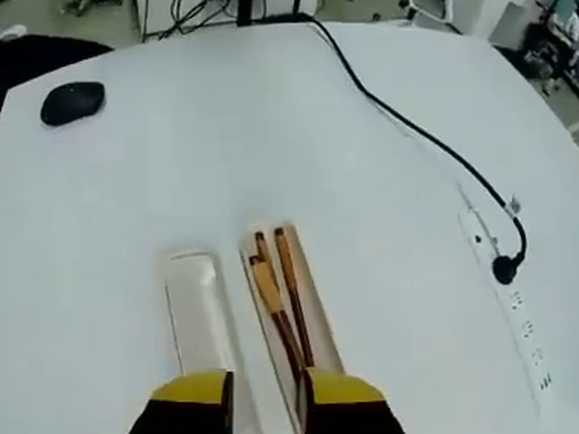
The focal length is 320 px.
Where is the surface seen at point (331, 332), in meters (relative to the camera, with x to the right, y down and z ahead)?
(0.036, 0.095, 0.254)

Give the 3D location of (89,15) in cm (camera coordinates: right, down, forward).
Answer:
(-157.7, -167.7, 187.2)

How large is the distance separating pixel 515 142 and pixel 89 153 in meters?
0.690

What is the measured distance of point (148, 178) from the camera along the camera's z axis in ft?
1.057

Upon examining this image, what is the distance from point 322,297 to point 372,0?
10.408 feet

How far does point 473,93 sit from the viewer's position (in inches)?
21.08

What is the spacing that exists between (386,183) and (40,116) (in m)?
0.482

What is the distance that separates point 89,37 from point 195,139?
7.259 ft

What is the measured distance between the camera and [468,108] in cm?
50.1

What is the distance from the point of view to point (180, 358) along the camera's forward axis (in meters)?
0.242

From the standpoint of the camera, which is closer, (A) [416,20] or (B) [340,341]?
(B) [340,341]

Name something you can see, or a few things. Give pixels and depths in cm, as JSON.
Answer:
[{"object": "pale lid", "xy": [211, 360], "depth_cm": 24.6}, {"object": "white desk", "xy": [137, 177], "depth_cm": 32.1}, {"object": "cutlery case", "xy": [293, 314], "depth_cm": 26.8}]

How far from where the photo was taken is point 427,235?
0.346m

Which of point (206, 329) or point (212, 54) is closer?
point (206, 329)

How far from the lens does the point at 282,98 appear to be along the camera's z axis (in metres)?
0.415

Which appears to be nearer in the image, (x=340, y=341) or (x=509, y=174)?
(x=340, y=341)

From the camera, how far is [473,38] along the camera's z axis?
0.719 m

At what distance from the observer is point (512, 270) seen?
12.63 inches
